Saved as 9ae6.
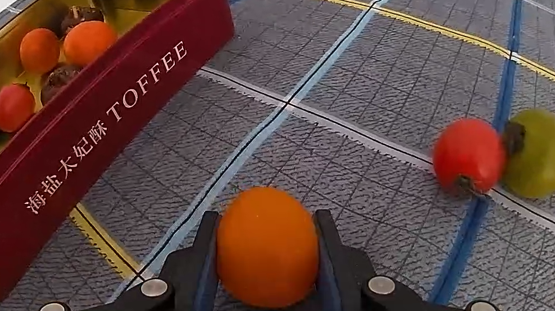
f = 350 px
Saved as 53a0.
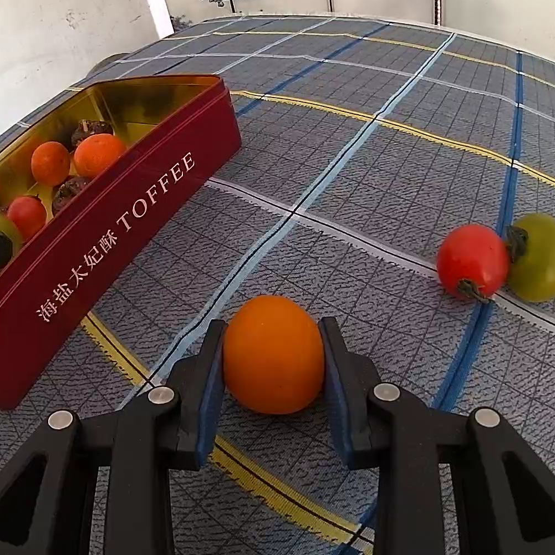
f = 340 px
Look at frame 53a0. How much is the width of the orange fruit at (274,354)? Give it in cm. 3.1 cm.
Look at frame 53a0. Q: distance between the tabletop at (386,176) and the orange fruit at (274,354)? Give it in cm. 12.9 cm.
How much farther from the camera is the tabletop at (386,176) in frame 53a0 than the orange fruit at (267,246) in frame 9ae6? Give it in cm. 8.9 cm.
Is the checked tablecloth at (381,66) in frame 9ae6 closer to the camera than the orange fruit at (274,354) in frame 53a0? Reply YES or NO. NO.
